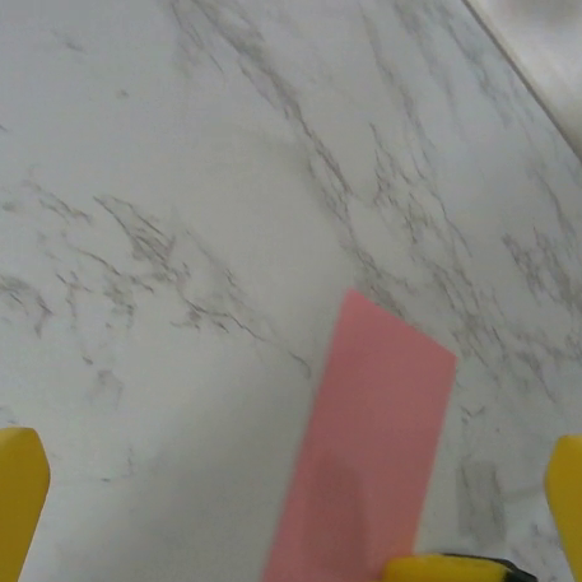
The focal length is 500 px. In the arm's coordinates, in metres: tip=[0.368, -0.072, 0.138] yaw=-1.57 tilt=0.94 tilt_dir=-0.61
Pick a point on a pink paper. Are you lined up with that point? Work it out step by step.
Pink paper: pixel (357, 493)
Going straight down, the gripper lands at: (94, 429)
Error right in the image ≈ 0.140 m
Error up in the image ≈ -0.036 m
Image right, in the arm's axes = (cos(yaw), sin(yaw)) = (cos(-1.57), sin(-1.57)) = (0.001, -1.000)
Image up, in the arm's axes = (-sin(yaw), cos(yaw)) = (1.000, 0.001)
Move = error right × image right + error up × image up = 0.140 × (0.001, -1.000) + (-0.036) × (1.000, 0.001) = (-0.036, -0.140) m
Goal = tip + move = (0.368, -0.072) + (-0.036, -0.140) = (0.332, -0.212) m
Length of the move = √((-0.036)² + (-0.140)²) = 0.145 m
Lined up (within 0.02 m)? 0.145 ≥ 0.02, so no
